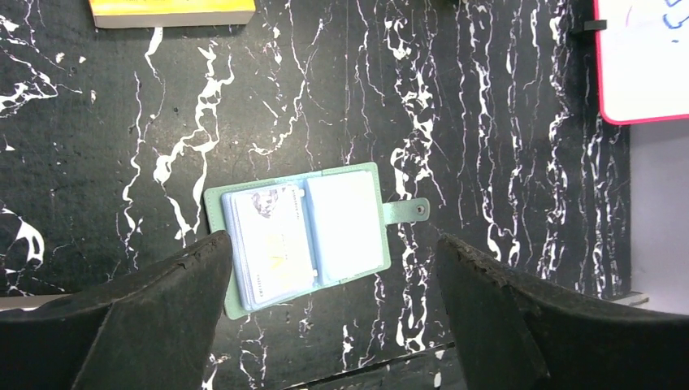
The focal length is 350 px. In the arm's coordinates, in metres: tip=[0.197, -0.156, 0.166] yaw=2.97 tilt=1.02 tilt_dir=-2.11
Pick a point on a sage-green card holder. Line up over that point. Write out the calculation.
Sage-green card holder: at (345, 214)
Where the gripper would land: (243, 227)
Offset right in the image ≈ 0.092 m
Offset up in the image ≈ 0.009 m
Image right, in the arm's axes = (cos(yaw), sin(yaw)) = (cos(2.97), sin(2.97)) = (-0.985, 0.171)
Image up, in the arm's axes = (-sin(yaw), cos(yaw)) = (-0.171, -0.985)
Move = offset right × image right + offset up × image up = 0.092 × (-0.985, 0.171) + 0.009 × (-0.171, -0.985) = (-0.092, 0.007) m
New position = tip + move = (0.197, -0.156) + (-0.092, 0.007) = (0.105, -0.149) m
Length of the move = √((-0.092)² + 0.007²) = 0.092 m
Lined up already (within 0.02 m)? 0.092 ≥ 0.02, so no
